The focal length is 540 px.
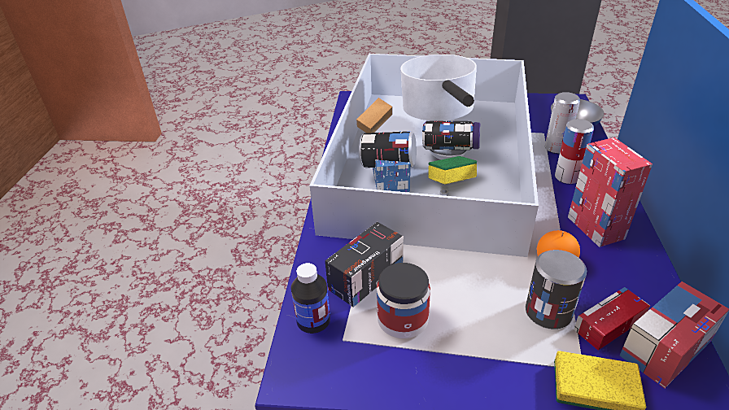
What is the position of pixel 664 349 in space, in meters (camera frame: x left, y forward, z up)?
(-0.412, 0.737, -0.199)

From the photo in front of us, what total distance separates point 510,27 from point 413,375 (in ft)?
5.529

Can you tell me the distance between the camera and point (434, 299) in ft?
2.973

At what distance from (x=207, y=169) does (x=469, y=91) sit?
5.000 ft

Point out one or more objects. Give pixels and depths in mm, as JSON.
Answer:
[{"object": "box", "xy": [374, 116], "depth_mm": 1173}, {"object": "can", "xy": [573, 150], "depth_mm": 1096}, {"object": "jar", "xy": [403, 300], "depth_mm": 789}]

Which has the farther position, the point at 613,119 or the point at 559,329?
the point at 613,119

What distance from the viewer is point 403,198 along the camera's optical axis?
37.30 inches

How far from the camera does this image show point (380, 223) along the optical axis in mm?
994

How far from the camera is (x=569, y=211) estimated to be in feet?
3.546

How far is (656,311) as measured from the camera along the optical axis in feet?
2.556

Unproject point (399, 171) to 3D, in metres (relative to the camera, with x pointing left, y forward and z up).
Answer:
(-0.073, 1.103, 0.069)

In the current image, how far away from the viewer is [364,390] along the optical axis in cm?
77.9

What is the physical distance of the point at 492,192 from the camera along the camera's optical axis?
112.9 centimetres

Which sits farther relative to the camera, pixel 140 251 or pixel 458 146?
pixel 140 251

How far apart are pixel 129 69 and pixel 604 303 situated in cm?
219.5

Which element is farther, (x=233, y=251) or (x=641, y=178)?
(x=233, y=251)

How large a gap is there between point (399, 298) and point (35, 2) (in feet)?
7.260

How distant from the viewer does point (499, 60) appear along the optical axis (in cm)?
137.0
